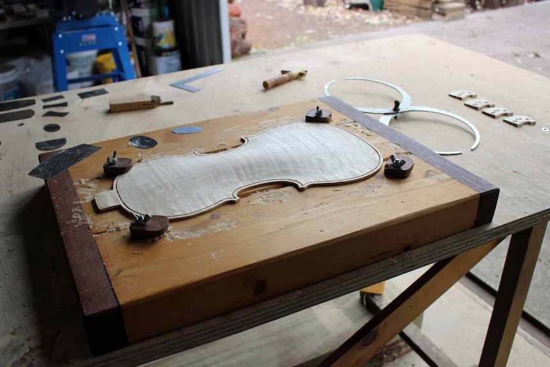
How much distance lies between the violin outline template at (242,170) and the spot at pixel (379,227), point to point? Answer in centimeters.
19.6 cm
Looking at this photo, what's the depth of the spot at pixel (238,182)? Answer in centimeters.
96.7 cm
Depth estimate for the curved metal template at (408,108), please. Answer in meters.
1.224 m
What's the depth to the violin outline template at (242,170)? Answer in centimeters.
98.6 cm
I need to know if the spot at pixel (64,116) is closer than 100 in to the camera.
yes
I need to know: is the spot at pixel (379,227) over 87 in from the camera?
no
